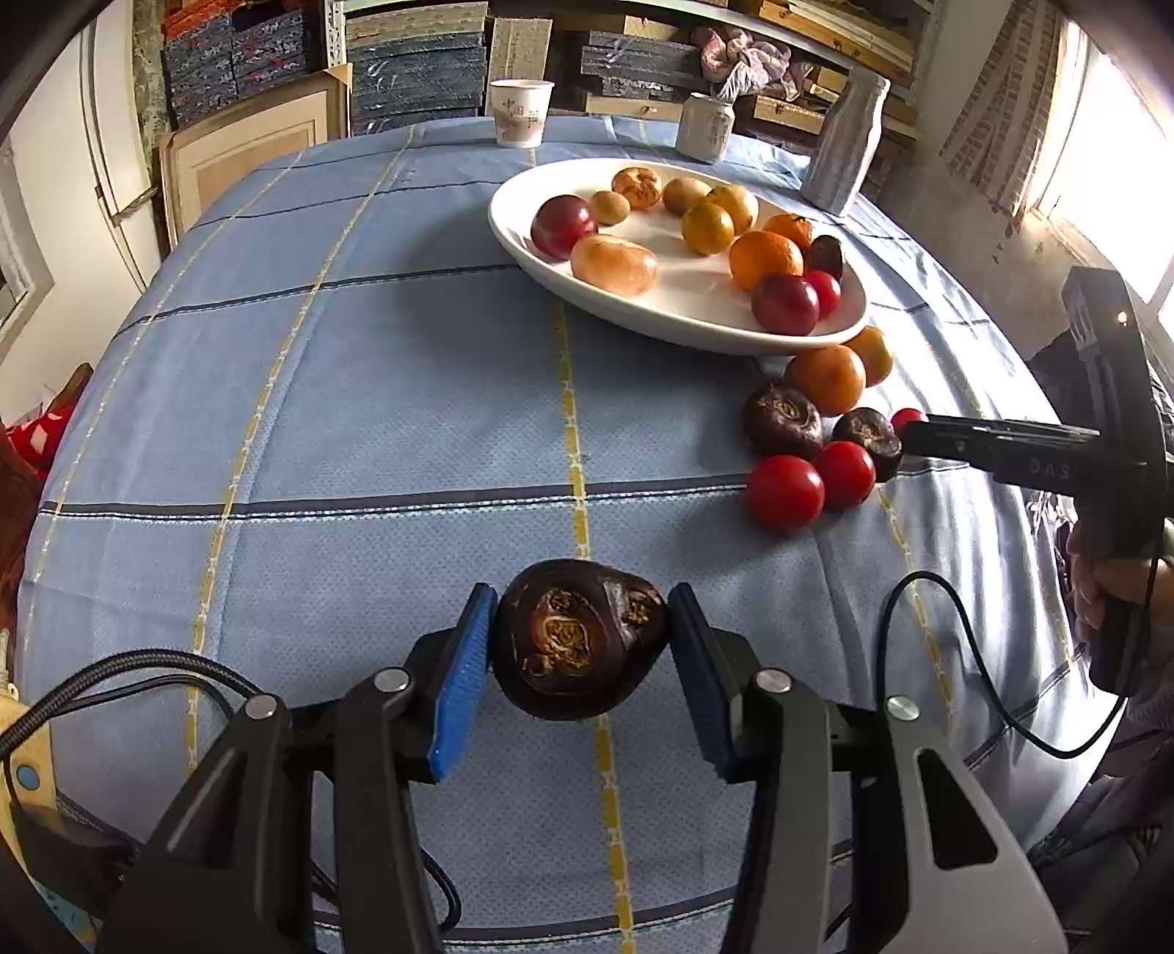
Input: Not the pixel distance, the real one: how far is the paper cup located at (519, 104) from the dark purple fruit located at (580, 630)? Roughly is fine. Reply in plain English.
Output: The distance from the paper cup located at (519, 104) to the dark purple fruit located at (580, 630) is 0.52m.
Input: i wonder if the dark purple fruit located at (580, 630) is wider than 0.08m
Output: No.
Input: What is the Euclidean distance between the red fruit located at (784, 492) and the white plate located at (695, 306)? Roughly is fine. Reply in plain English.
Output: From the red fruit located at (784, 492) to the white plate located at (695, 306) it is 0.13m.
